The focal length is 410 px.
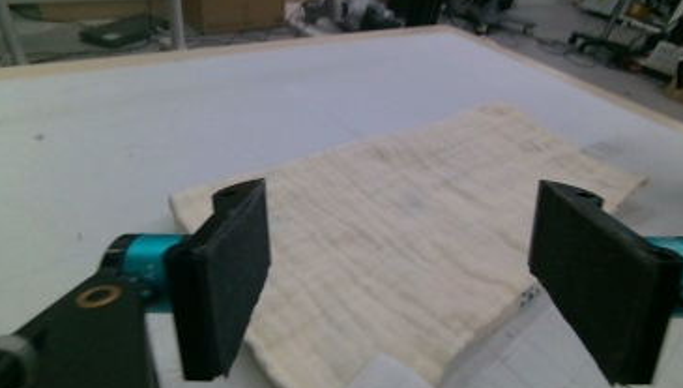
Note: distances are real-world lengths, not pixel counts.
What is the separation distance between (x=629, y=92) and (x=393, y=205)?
2.916 m

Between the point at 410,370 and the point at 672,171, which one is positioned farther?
the point at 672,171

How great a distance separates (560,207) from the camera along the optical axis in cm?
8.9

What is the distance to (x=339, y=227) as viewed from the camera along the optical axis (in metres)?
0.220

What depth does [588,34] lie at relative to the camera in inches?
133.91

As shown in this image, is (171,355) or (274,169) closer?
(171,355)

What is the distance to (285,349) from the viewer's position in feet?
0.533

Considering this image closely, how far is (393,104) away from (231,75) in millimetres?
148

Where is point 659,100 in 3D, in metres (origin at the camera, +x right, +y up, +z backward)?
(2.001, 0.588, -2.425)

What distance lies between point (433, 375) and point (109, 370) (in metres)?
0.134

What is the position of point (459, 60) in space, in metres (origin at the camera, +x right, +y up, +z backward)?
(0.144, 0.162, -0.486)

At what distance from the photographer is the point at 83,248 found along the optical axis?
197 mm

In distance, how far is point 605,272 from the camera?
0.073 metres

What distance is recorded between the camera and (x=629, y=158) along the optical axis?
13.42 inches

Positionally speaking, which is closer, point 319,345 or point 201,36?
point 319,345

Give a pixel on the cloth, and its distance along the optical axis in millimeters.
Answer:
(405, 235), 224 millimeters

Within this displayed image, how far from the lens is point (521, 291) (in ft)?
0.640

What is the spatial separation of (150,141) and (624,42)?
3.915m
